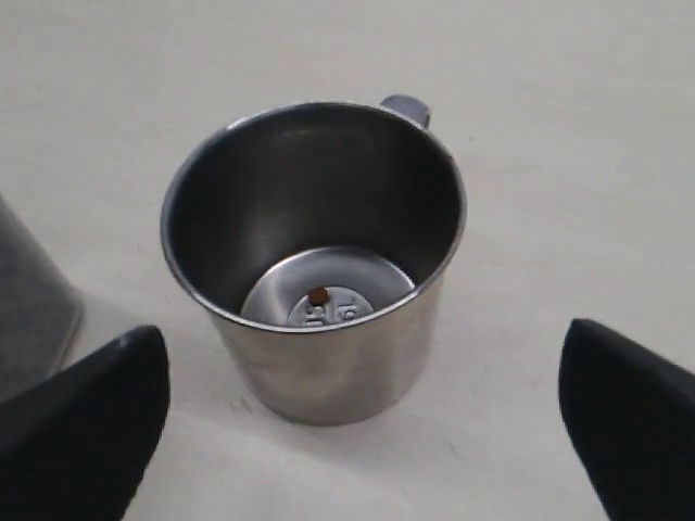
Query: Looking at this photo, is the spot at pixel (519, 483) or the spot at pixel (668, 169) farther from where the picture was taken?
Result: That would be the spot at pixel (668, 169).
Query: The spot at pixel (576, 131) to the spot at pixel (142, 322), how far?
Result: About 25.2 cm apart.
Query: Looking at this photo, what's the depth of the spot at pixel (634, 154)?
Result: Depth: 29.6 cm.
Query: What's the range from the camera to the spot at pixel (517, 83)?
Result: I'd say 34.0 cm.
